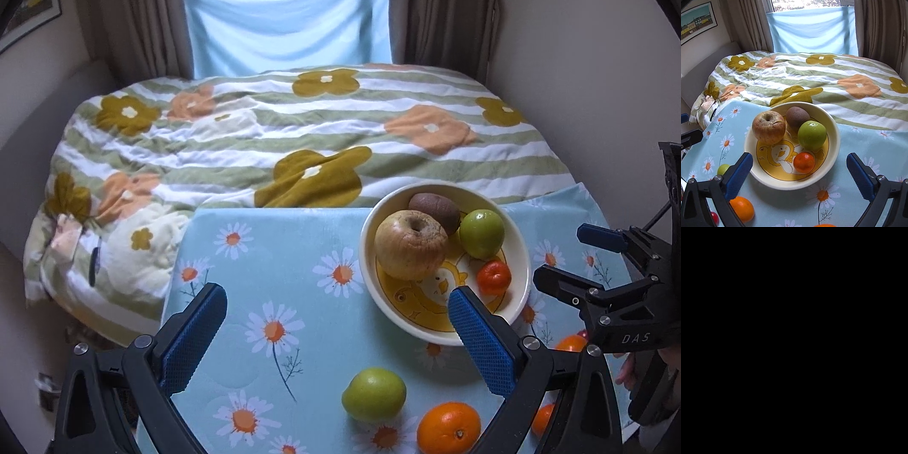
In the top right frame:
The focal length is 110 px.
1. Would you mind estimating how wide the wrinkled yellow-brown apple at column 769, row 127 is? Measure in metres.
0.069 metres
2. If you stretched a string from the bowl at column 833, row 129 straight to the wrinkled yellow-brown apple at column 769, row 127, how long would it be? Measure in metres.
0.123 metres
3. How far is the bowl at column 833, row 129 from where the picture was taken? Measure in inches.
8.4 inches
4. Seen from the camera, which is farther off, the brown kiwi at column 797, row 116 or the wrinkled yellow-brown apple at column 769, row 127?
the brown kiwi
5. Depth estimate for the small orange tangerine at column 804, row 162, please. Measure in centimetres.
17.6 centimetres
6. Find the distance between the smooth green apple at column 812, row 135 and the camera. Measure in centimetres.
18.9 centimetres
